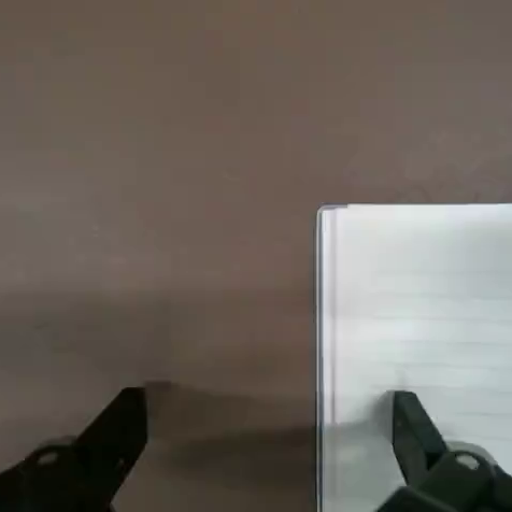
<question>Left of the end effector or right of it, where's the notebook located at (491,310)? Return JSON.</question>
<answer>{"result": "right"}</answer>
